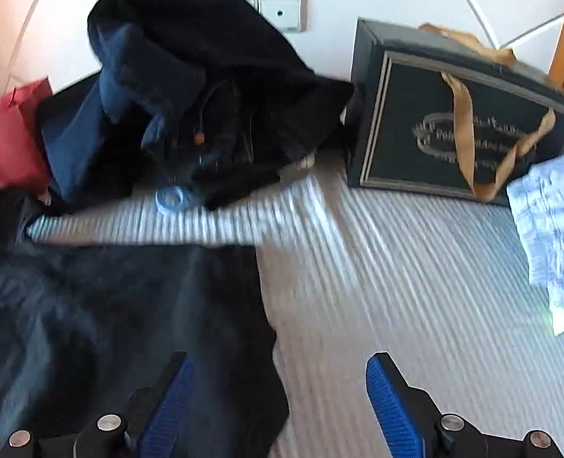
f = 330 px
Need depth of the black gift bag seen at (455, 119) from the camera. 10 inches.
What distance separates the spot at pixel (123, 19) from the camera? 8 inches.
How far is the spot at pixel (275, 300) to the black gift bag seen at (455, 119)? 9 inches.
By what amount is the spot at pixel (499, 66) deeper than the spot at pixel (501, 429)? 2 inches.
Give the depth of the spot at pixel (420, 104) relative to the camera. 10 inches.
Estimate depth: the spot at pixel (491, 100). 10 inches.
Let me know the depth of the spot at pixel (275, 300). 10 inches.
